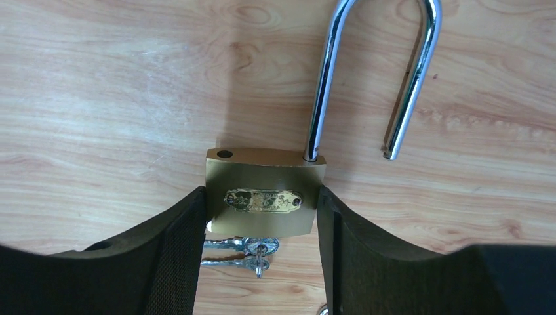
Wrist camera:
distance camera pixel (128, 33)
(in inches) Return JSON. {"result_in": 4.5}
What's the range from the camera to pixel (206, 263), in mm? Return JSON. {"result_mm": 180}
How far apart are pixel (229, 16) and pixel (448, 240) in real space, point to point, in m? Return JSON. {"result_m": 0.177}
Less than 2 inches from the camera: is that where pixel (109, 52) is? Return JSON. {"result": false}
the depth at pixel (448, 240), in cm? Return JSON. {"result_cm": 17.4}
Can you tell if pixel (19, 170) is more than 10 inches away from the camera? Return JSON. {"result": false}
